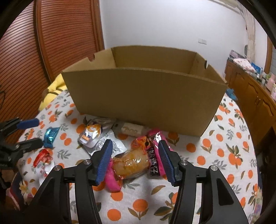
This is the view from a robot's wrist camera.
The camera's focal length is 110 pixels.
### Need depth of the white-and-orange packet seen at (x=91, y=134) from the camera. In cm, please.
18.5 cm

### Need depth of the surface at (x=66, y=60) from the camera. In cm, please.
69.4 cm

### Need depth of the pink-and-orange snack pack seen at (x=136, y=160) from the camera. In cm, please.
13.2 cm

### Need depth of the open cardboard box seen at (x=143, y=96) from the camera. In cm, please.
15.7 cm

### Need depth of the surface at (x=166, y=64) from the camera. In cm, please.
31.5 cm

